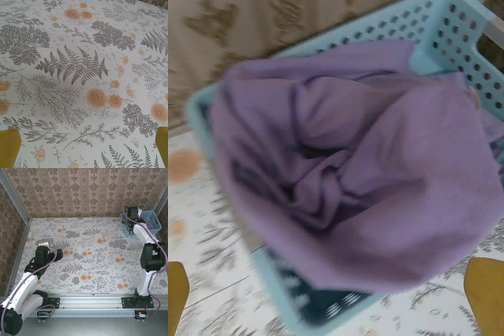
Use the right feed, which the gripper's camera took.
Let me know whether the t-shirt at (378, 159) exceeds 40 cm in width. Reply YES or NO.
NO
